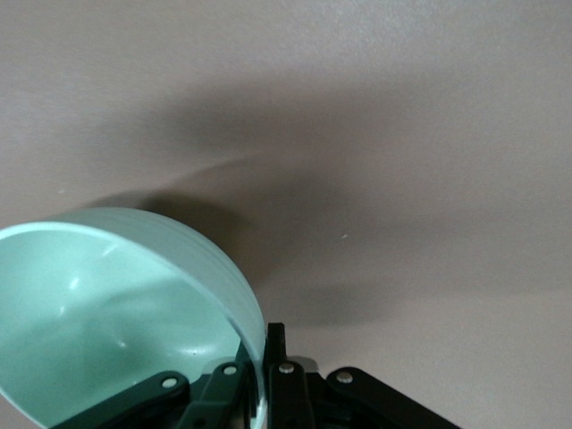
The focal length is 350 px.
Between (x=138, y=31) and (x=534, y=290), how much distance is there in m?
0.227

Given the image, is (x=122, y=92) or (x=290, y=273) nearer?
(x=122, y=92)

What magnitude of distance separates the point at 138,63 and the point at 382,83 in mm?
107

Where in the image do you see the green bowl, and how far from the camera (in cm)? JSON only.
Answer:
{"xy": [107, 313], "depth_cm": 18.6}

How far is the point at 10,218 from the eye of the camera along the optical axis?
0.196 meters

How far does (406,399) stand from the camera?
99 mm

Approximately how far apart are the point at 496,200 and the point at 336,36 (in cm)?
10.4

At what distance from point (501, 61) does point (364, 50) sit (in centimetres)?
5.5

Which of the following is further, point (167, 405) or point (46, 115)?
point (46, 115)

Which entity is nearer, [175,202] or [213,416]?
[213,416]

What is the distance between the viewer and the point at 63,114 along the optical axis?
0.549 ft

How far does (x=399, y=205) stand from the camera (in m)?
0.166

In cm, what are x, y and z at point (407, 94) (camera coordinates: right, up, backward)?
(5.1, 5.2, -14.6)

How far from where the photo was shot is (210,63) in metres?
0.150

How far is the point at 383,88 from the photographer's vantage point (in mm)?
146

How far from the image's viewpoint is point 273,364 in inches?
4.75

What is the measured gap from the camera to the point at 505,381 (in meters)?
0.202

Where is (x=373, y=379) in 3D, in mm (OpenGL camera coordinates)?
(27, -52, -110)
